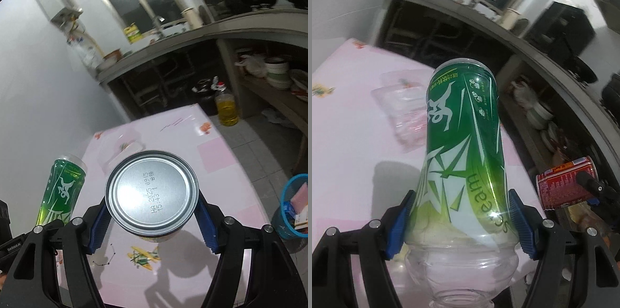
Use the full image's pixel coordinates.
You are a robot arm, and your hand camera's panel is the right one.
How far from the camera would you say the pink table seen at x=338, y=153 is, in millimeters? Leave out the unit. 183
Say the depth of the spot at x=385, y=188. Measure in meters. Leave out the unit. 0.200
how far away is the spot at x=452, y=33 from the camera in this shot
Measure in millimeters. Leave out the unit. 1103
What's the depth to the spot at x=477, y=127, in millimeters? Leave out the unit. 99
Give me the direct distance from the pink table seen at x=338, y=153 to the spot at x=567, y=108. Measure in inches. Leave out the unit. 55.0
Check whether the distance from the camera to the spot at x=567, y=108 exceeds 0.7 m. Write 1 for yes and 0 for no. 1
